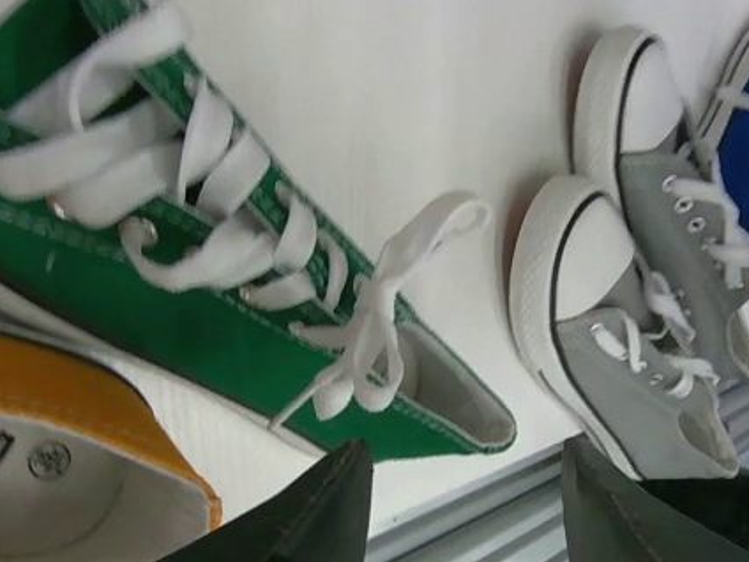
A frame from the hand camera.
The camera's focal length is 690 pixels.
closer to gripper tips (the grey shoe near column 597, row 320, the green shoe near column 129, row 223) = green shoe
